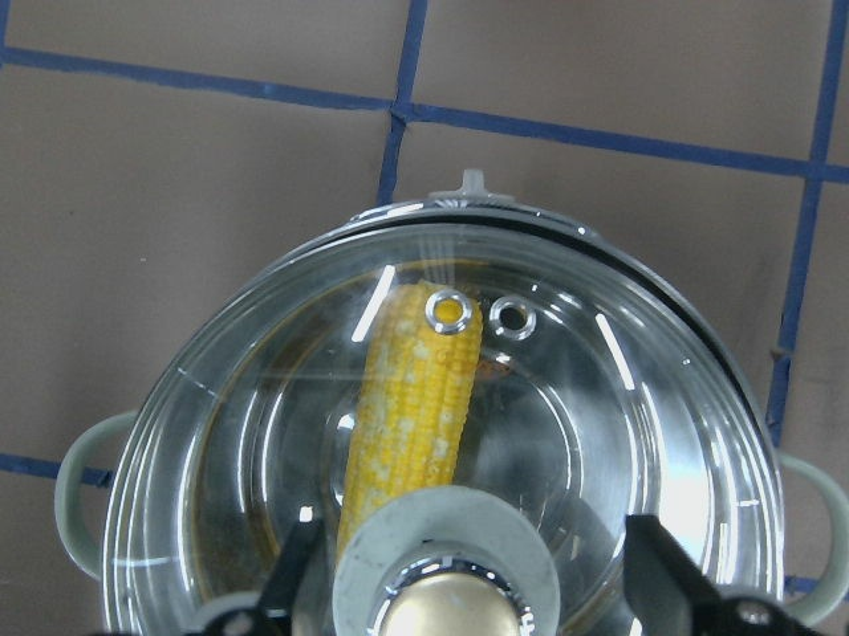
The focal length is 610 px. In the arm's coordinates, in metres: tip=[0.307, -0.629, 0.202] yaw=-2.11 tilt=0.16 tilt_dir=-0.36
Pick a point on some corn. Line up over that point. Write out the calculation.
Corn: at (419, 370)
Going straight down, the gripper lands at: (471, 524)
Gap right in the image ≈ -0.018 m
Gap up in the image ≈ 0.043 m
Image right, in the arm's axes = (cos(yaw), sin(yaw)) = (cos(-2.11), sin(-2.11)) = (-0.513, -0.858)
Image up, in the arm's axes = (-sin(yaw), cos(yaw)) = (0.858, -0.513)
Move = gap right × image right + gap up × image up = -0.018 × (-0.513, -0.858) + 0.043 × (0.858, -0.513) = (0.046, -0.007) m
New position = tip + move = (0.307, -0.629) + (0.046, -0.007) = (0.353, -0.636) m
Length of the move = √(0.046² + (-0.007)²) = 0.047 m
Already lined up (within 0.02 m)? 0.047 ≥ 0.02, so no
